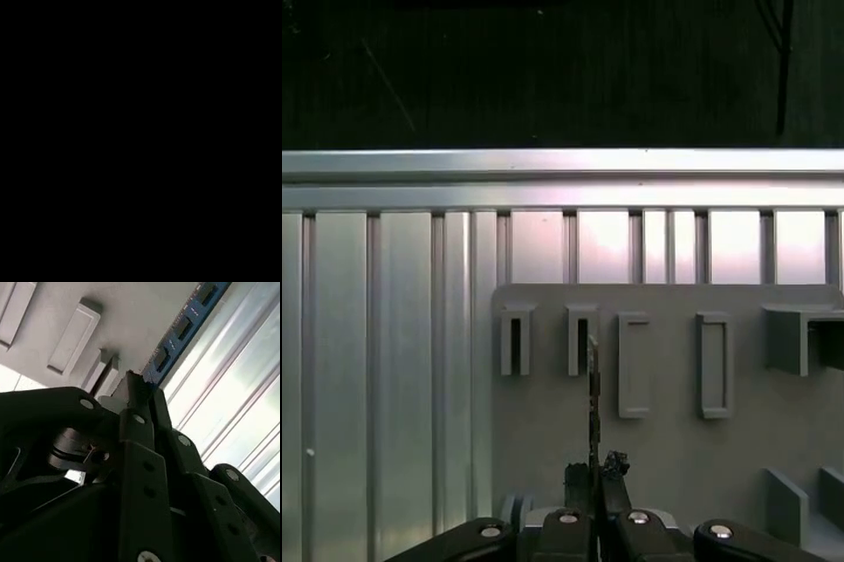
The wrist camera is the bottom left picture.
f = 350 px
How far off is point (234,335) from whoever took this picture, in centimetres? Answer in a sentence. From the viewpoint of this photo, point (234,335) is 27 cm away.
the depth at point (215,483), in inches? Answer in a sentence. Looking through the camera, point (215,483) is about 4 in away.
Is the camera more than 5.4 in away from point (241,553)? No.
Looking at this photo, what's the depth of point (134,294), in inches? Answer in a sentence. The camera sees point (134,294) at a depth of 9 in.
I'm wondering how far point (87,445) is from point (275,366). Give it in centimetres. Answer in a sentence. The 3D distance between point (275,366) and point (87,445) comes to 22 cm.
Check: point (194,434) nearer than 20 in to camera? Yes.
